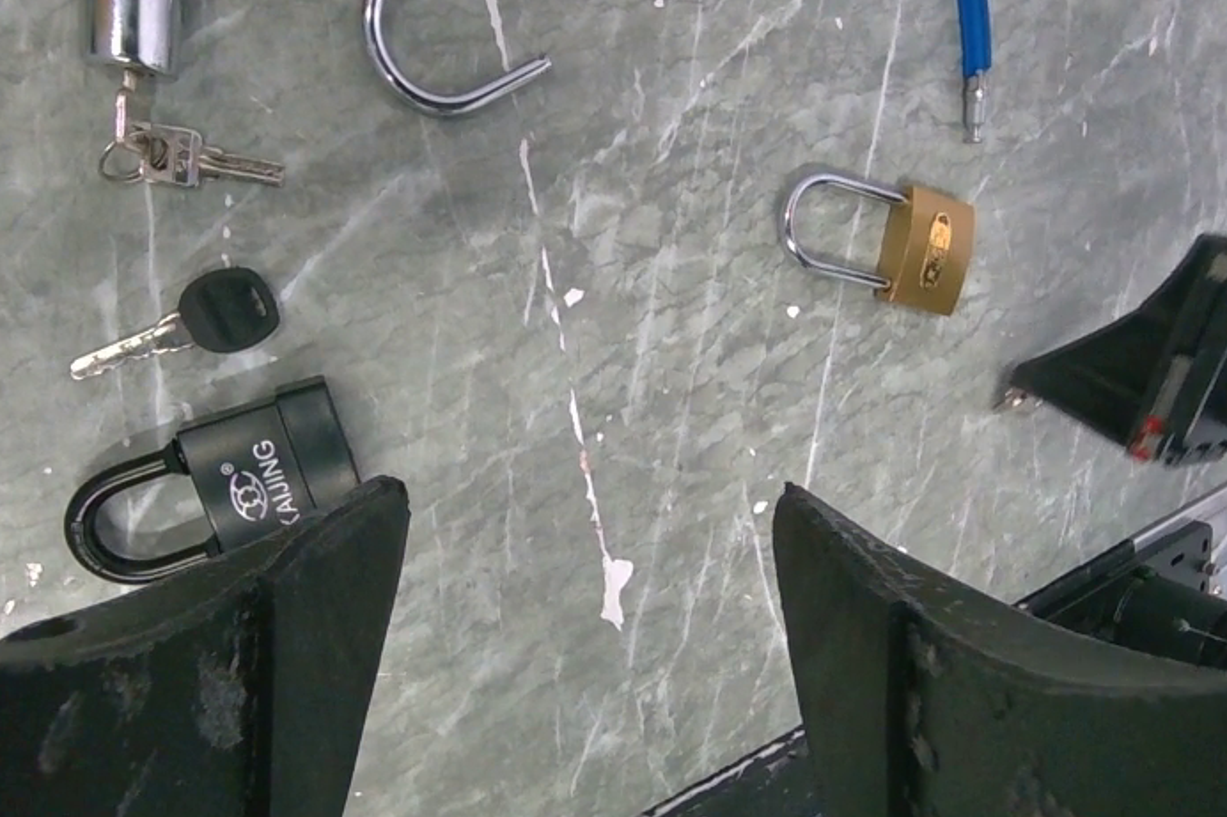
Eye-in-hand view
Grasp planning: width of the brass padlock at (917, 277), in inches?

about 1.9 in

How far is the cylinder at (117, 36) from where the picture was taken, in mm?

about 211 mm

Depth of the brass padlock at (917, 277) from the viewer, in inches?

about 14.7 in

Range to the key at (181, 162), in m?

about 0.239 m

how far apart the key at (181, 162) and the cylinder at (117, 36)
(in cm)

about 3.9 cm

